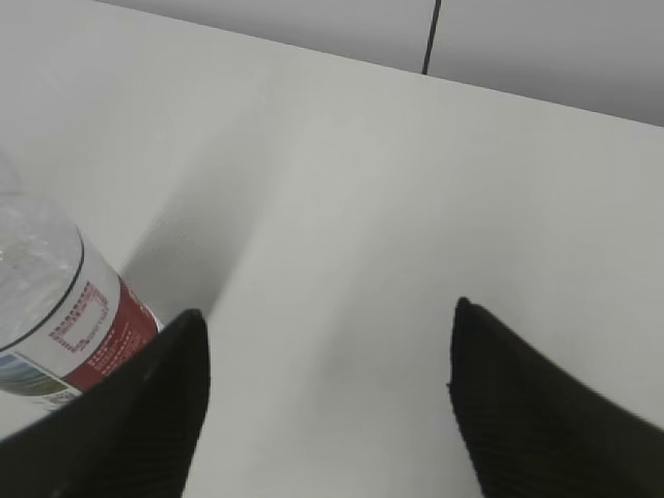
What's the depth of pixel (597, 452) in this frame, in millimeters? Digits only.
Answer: 66
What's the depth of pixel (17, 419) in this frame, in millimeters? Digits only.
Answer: 267
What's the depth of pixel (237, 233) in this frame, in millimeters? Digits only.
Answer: 327
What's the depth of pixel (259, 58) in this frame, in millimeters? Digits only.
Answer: 412
